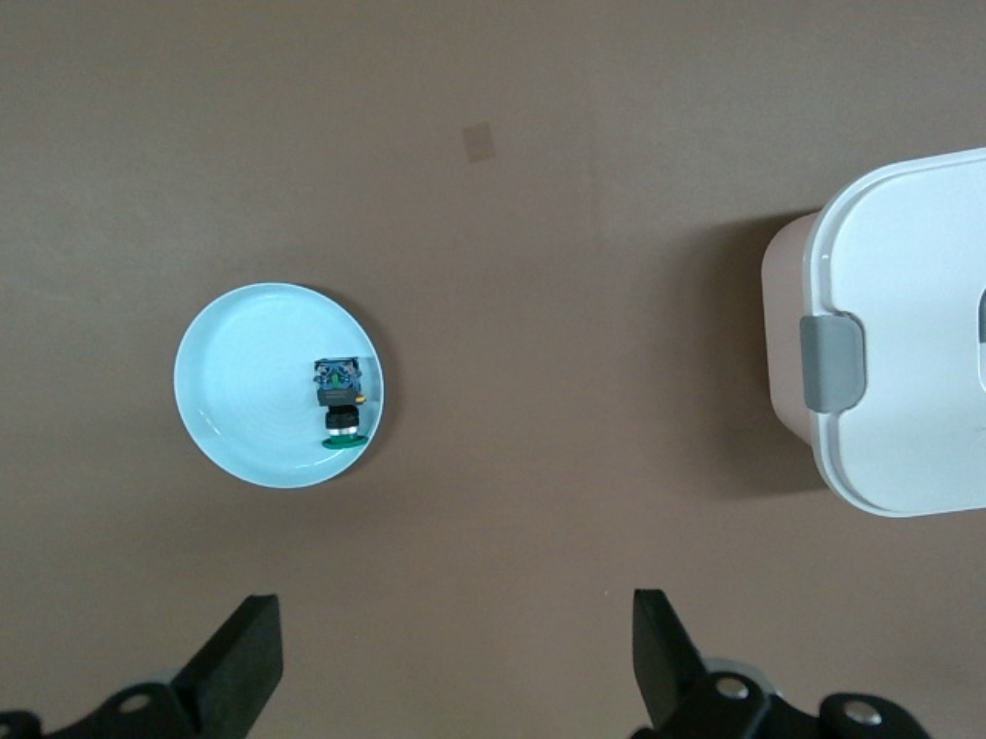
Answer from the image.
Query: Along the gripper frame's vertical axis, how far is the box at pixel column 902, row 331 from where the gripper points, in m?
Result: up: 0.071 m
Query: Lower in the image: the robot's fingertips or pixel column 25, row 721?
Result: pixel column 25, row 721
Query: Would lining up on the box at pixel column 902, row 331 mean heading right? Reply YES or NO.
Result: YES
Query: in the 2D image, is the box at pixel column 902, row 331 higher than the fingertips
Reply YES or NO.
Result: YES
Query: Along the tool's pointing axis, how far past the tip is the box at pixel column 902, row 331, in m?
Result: 0.225 m
